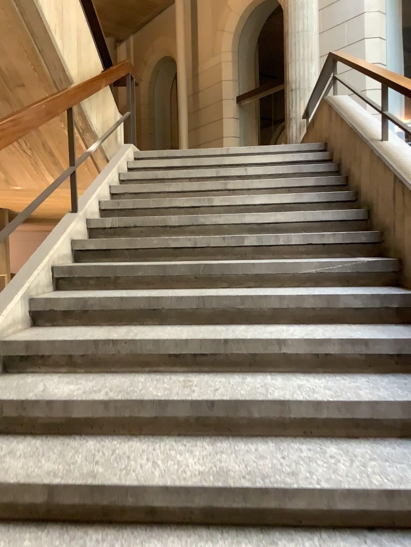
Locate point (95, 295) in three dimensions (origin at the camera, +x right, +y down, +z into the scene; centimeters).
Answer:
(-59, 12, 259)

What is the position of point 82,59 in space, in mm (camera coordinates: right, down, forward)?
(-971, -1682, 3765)

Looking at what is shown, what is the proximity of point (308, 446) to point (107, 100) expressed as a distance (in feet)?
13.3

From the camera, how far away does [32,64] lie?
360cm

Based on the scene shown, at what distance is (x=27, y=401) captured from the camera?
6.01ft

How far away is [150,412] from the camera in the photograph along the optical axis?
178 cm

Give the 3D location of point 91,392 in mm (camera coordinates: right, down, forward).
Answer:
(-434, 452, 1839)

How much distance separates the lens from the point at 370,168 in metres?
3.18

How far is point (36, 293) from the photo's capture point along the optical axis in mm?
2561

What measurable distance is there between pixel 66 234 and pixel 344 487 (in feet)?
7.34

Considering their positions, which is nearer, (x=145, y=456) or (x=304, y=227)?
(x=145, y=456)

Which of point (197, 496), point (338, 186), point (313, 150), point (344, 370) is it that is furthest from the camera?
point (313, 150)

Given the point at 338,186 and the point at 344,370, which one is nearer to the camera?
the point at 344,370

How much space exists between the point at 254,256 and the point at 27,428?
1574mm

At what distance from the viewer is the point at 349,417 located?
1731mm

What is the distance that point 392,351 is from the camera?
204cm

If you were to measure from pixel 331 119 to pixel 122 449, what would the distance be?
136 inches

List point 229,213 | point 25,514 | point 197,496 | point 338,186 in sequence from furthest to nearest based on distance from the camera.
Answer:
point 338,186
point 229,213
point 25,514
point 197,496

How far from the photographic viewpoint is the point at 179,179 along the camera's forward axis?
4097mm

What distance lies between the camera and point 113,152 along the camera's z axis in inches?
179

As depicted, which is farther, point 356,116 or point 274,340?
point 356,116

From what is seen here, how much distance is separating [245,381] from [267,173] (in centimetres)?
258

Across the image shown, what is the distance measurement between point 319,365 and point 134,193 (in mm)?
2334
